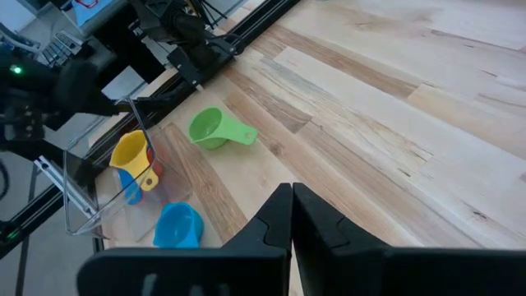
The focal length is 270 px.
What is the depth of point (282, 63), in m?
0.516
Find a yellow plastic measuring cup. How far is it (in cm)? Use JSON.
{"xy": [125, 159], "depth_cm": 47.2}
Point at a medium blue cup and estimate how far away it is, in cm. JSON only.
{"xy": [179, 223], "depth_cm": 39.2}
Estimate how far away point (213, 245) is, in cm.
36.4
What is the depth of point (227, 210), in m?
0.385
